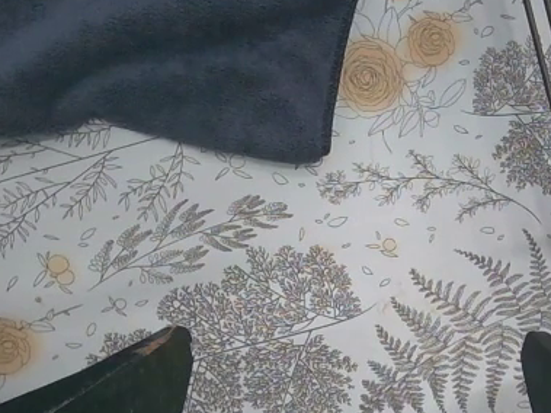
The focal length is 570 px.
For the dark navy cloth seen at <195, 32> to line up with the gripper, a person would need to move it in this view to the right.
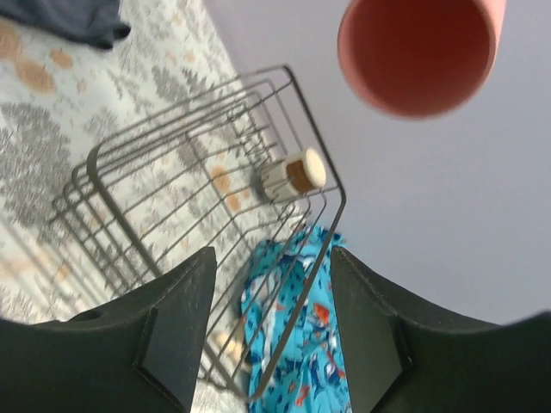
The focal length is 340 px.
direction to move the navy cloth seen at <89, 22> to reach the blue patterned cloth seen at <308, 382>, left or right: right
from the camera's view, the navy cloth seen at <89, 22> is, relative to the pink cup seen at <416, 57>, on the left.
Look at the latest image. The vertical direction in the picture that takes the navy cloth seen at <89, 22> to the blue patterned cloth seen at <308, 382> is down.
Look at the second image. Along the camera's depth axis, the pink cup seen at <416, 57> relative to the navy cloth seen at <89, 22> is closer.
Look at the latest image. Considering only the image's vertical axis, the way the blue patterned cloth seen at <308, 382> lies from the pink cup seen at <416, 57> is down.
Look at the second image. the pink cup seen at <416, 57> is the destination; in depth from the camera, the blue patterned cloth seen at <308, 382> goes closer
